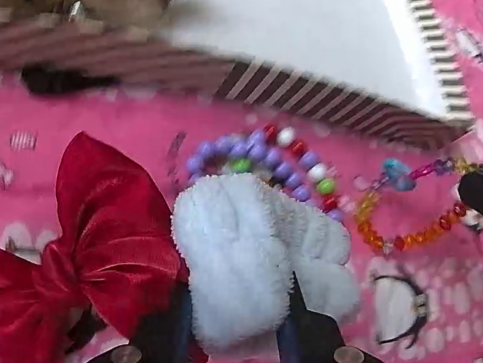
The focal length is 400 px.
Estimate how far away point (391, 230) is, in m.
0.235
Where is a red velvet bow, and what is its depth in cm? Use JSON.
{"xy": [116, 261], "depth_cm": 11.7}
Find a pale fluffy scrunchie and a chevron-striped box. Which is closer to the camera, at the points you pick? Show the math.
Pale fluffy scrunchie: pixel (244, 237), depth: about 10.7 cm
Chevron-striped box: pixel (322, 29), depth: about 27.1 cm
Depths: 10.7 < 27.1
Closer to the camera: pale fluffy scrunchie
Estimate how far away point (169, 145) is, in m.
0.197
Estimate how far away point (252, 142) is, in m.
0.211
